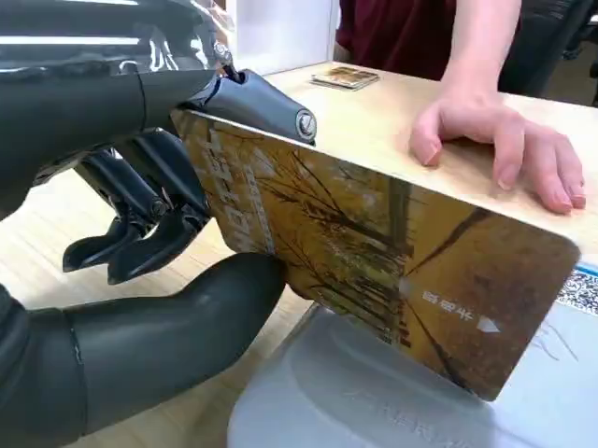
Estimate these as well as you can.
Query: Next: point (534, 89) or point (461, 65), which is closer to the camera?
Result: point (461, 65)
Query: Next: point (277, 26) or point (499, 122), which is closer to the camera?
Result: point (499, 122)
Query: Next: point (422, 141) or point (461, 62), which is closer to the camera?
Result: point (422, 141)
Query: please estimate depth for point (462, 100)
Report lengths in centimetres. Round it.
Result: 33
